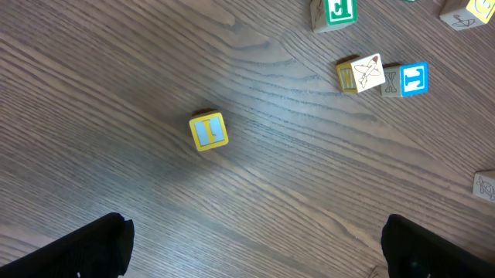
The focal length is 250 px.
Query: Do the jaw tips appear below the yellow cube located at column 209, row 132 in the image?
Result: Yes.
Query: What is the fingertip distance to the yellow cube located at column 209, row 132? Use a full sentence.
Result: The distance separating the yellow cube located at column 209, row 132 from the fingertips is 5.5 inches.
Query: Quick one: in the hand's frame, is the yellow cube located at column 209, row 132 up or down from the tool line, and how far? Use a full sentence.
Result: In the gripper's frame, the vertical correction needed to align with the yellow cube located at column 209, row 132 is 0.8 inches down.
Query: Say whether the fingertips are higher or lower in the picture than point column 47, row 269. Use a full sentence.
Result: In the picture, the fingertips appear higher than point column 47, row 269.
